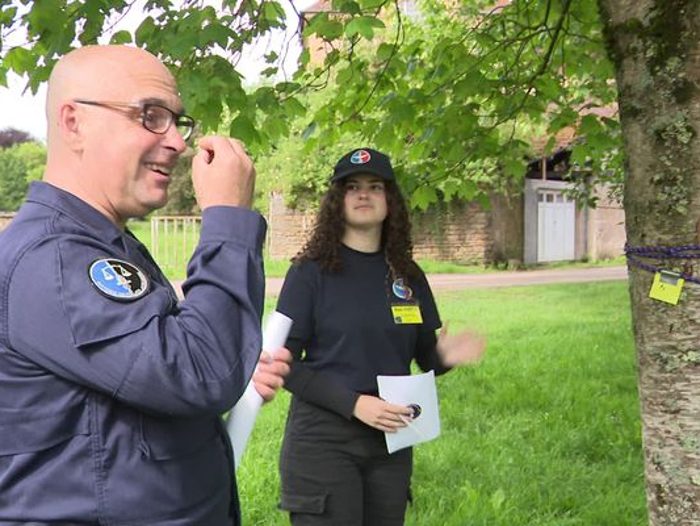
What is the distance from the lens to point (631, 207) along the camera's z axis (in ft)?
7.67

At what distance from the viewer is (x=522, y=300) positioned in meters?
12.9

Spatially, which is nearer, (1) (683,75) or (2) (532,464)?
(1) (683,75)

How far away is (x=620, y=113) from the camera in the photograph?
2341 mm

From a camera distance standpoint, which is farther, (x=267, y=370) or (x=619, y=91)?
(x=619, y=91)

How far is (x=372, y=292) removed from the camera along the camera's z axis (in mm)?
2627

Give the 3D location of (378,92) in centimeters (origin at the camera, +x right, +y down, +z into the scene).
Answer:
(15, -91, 404)

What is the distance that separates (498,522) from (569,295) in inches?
414

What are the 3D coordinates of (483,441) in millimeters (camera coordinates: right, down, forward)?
(885, 1177, 5019)

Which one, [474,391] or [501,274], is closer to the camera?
[474,391]

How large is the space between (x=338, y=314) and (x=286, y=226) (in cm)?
1746

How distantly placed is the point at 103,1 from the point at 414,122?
1864 mm

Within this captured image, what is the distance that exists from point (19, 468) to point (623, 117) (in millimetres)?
1927

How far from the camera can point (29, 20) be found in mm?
2611

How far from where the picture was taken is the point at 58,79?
4.14ft

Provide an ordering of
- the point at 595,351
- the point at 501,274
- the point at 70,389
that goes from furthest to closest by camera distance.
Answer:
the point at 501,274 → the point at 595,351 → the point at 70,389

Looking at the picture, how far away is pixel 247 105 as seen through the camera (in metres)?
3.10

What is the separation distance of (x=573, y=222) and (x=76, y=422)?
23.0 metres

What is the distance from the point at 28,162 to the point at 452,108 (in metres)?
62.0

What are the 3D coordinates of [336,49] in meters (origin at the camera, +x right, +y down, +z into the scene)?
(-0.07, -1.07, 3.78)

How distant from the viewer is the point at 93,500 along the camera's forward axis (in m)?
1.16

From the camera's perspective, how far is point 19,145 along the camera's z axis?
2715 inches

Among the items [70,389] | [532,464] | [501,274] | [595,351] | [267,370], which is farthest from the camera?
[501,274]
